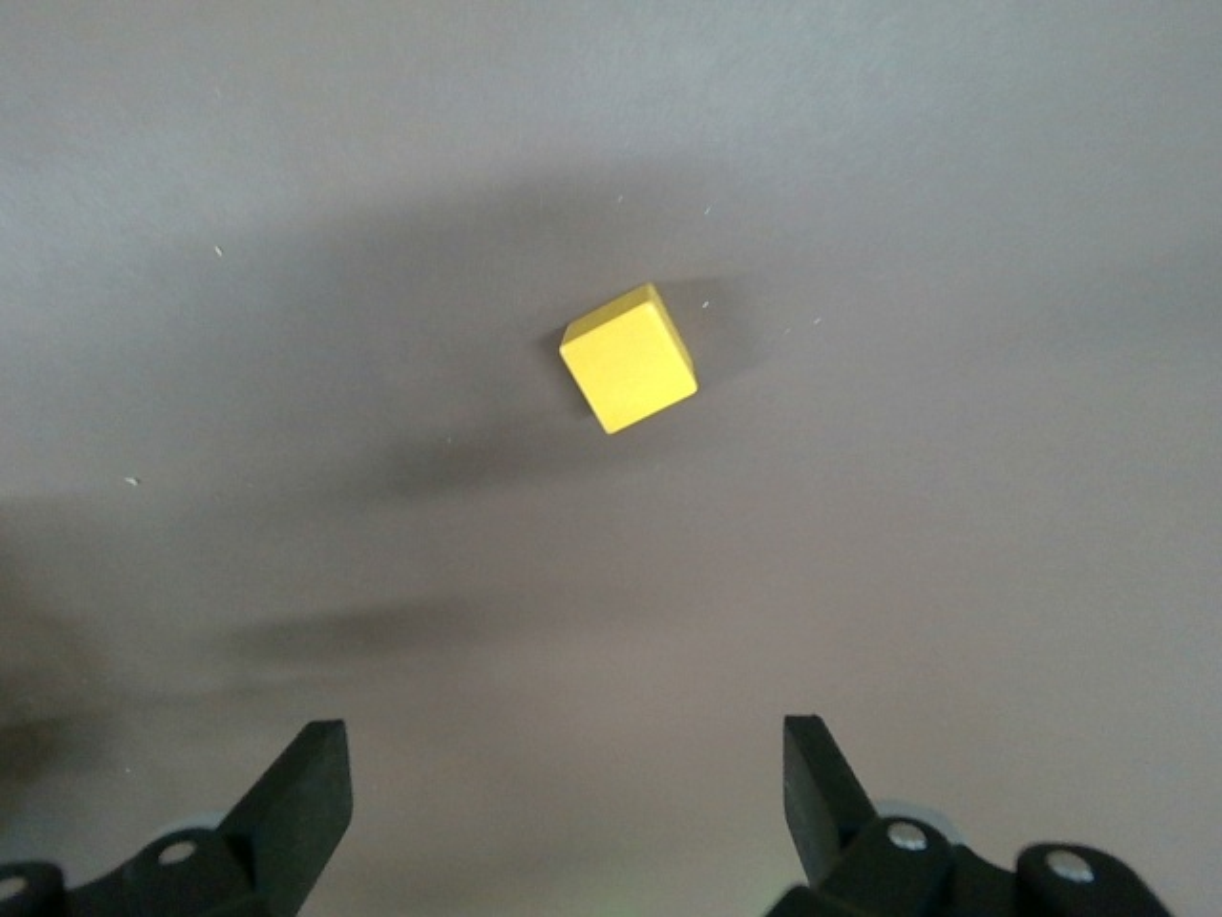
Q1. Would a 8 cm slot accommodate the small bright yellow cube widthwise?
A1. yes

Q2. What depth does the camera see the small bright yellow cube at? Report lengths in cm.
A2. 35.1

